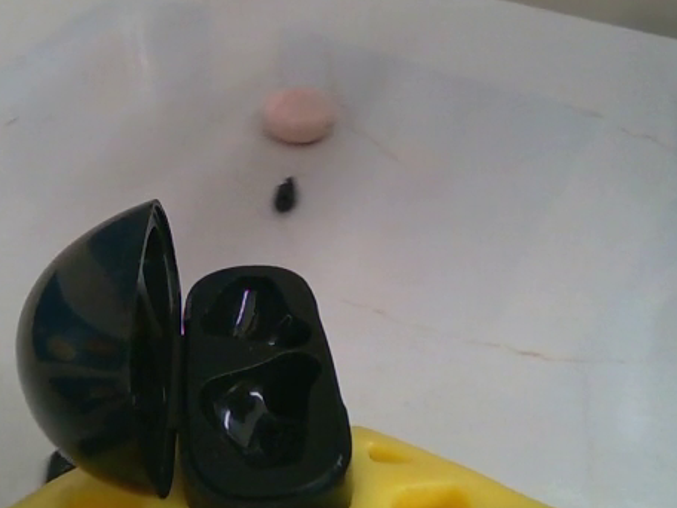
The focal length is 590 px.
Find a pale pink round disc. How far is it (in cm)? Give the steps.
Pixel: (300, 115)
Opposite edges: (262, 116), (334, 116)
Size in the image = 334 - 262 = 72 px
Physical size ≈ 4.9 cm
Depth = focal length · physical size / size in the image = 590 · 4.9 / 72 = 40.2 cm
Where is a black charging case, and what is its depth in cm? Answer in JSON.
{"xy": [260, 409], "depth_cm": 7.8}
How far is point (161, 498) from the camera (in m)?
0.069
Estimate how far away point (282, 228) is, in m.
0.340
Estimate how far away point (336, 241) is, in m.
0.334
